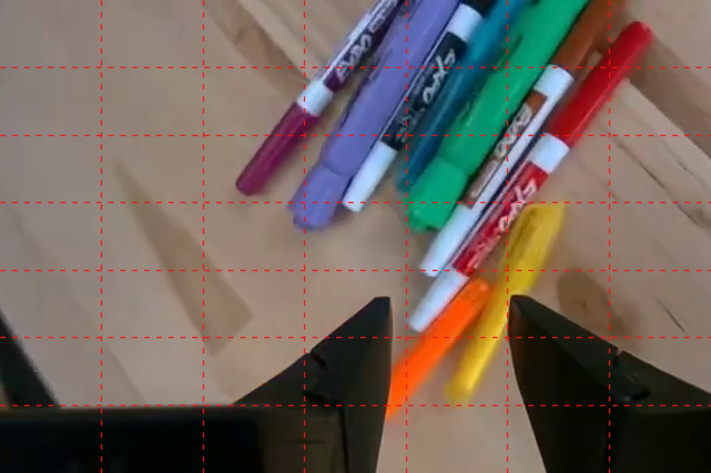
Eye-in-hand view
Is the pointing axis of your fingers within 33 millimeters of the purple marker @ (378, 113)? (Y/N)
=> N
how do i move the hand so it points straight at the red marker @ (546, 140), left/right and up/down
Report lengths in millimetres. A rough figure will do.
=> 37 millimeters right, then 35 millimeters up
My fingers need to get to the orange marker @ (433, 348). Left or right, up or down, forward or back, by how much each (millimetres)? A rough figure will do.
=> 3 millimeters left, then 45 millimeters down, then 49 millimeters forward
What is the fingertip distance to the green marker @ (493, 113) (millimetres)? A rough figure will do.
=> 80 millimeters
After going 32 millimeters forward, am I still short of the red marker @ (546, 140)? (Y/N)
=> Y
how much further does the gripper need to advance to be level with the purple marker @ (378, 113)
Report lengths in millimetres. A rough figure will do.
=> 78 millimeters
